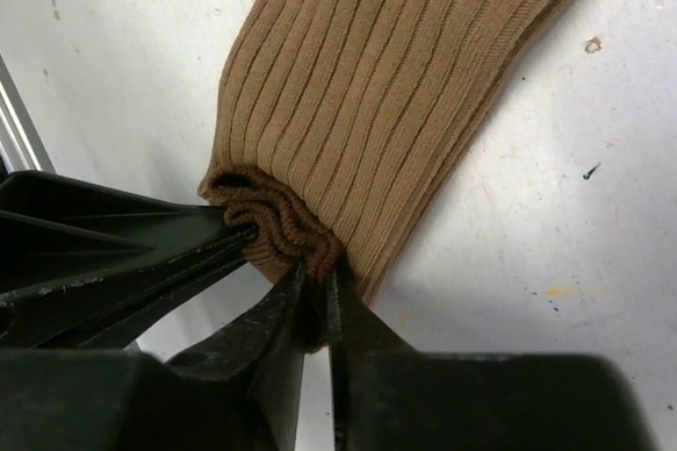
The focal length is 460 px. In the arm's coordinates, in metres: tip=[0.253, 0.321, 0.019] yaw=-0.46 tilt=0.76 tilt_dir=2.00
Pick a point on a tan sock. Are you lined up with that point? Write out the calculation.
Tan sock: pixel (375, 49)
Spot straight below the gripper: (333, 265)
Offset right in the picture ≈ 0.018 m
Offset up in the picture ≈ 0.069 m
Picture right, in the arm's axes = (cos(yaw), sin(yaw)) = (cos(-0.46), sin(-0.46)) = (0.896, -0.444)
Picture up, in the arm's axes = (-sin(yaw), cos(yaw)) = (0.444, 0.896)
Move = offset right * picture right + offset up * picture up = 0.018 * (0.896, -0.444) + 0.069 * (0.444, 0.896) = (0.047, 0.054) m
Goal = tip + move = (0.253, 0.321) + (0.047, 0.054) = (0.300, 0.375) m
Distance to move = sqrt(0.047^2 + 0.054^2) = 0.072 m
Lined up (within 0.02 m)? 0.072 >= 0.02, so no
